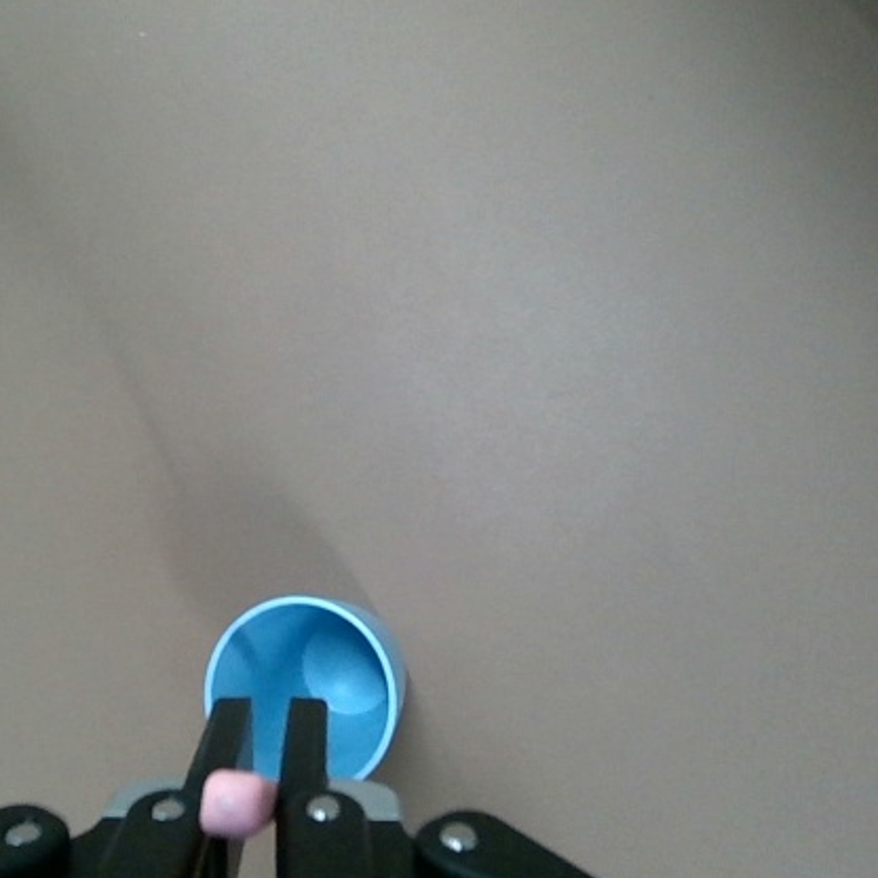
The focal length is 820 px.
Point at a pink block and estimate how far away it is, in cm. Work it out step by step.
Position in the image: (235, 800)
Edge pixels: (201, 798), (273, 813)
Apparent span = sqrt((273 - 201)^2 + (813 - 798)^2) = 74 px
True span ≈ 1.1 cm
Depth = focal length * true span / apparent span = 820 * 1.1 / 74 = 12.2 cm
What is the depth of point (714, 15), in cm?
42.1
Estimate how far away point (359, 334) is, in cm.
43.8
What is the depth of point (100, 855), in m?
0.11
